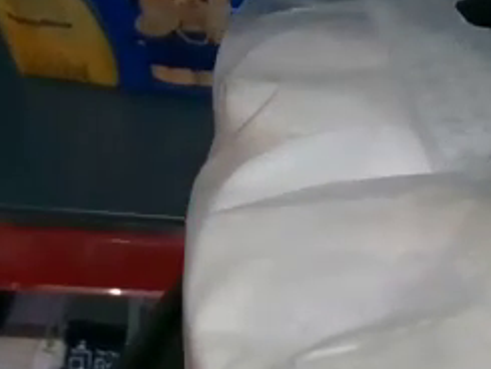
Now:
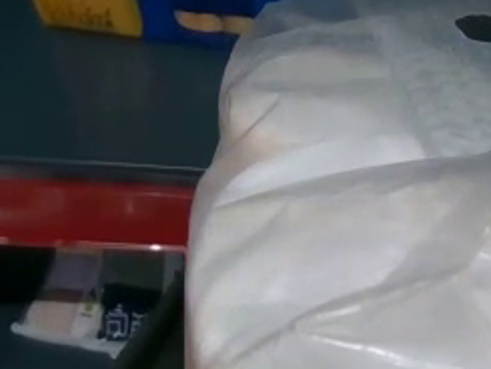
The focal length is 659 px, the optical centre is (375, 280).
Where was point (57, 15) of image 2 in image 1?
[34, 66]
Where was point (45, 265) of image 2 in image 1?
[6, 304]
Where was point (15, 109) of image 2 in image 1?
out of view
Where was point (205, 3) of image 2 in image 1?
[180, 58]
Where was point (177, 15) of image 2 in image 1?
[153, 68]
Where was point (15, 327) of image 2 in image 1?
out of view
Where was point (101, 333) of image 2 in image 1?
out of view
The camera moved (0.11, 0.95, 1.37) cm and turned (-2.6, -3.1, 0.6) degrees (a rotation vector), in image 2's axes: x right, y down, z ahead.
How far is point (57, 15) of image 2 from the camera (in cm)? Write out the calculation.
Match in image 1: (34, 66)
Lens distortion: small
Corrected for the turn = (34, 66) rotated by (2.6, 3.1, -0.6) degrees = (71, 42)
Disparity in y = 42 - 15 = 27 px
Pixels from centre = 42 - 280 = -238 px
Depth = (focal length * move down - pixels from centre * move ahead) / disparity = (659 * 0.95 - (-238) * 1.37) / 27 = (626.05 - (-326.06)) / 27 = 952.11 / 27 = 35.3 cm
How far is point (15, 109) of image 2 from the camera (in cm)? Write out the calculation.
Match in image 1: out of view, so can't triangulate
Depth ~ 34.7 cm
